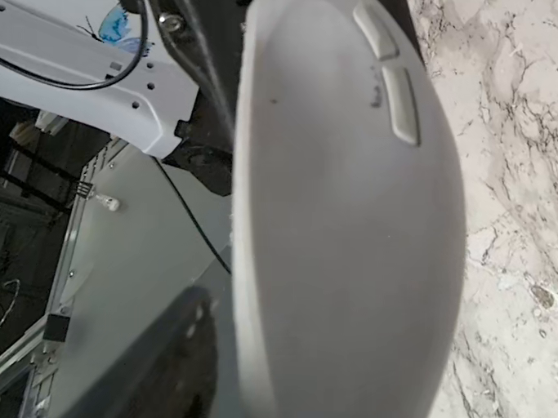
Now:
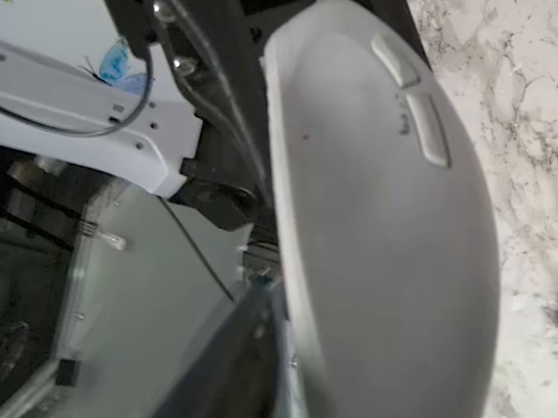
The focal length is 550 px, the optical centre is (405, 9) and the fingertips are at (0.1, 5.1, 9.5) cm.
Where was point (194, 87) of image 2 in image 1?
[178, 45]
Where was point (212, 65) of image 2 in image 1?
[192, 23]
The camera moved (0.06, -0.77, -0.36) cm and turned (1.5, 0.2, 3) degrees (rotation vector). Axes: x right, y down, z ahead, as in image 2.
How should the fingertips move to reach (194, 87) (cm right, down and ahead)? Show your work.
Same point in image 1: (178, 45)
Lens distortion: small, but non-square pixels can throw off triangulation
Depth ≈ 16.9 cm
Right of the camera ≈ -6.5 cm
Down from the camera ≈ 2.2 cm
From the fingertips = (right, down, depth) − fingertips = (-6.5, 2.2, 16.9) − (0.1, 5.1, 9.5) = (-6.6, -2.9, 7.4) cm
If I closed now, would that point be between the fingertips? no
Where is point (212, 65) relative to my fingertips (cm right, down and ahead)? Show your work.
Same point in image 1: (192, 23)
Lens distortion: small, but non-square pixels can throw off triangulation
Depth ≈ 13.3 cm
Right of the camera = (x − centre x) × depth ÷ focal length = (212 − 405) × 13.3 ÷ 550 = -4.7 cm
Down from the camera = (y − centre y) × depth ÷ focal length = (65 − 9) × 13.3 ÷ 550 = 1.4 cm
From the fingertips = (right, down, depth) − fingertips = (-4.7, 1.4, 13.3) − (0.1, 5.1, 9.5) = (-4.8, -3.7, 3.8) cm
If I closed now, would that point be between the fingertips? no
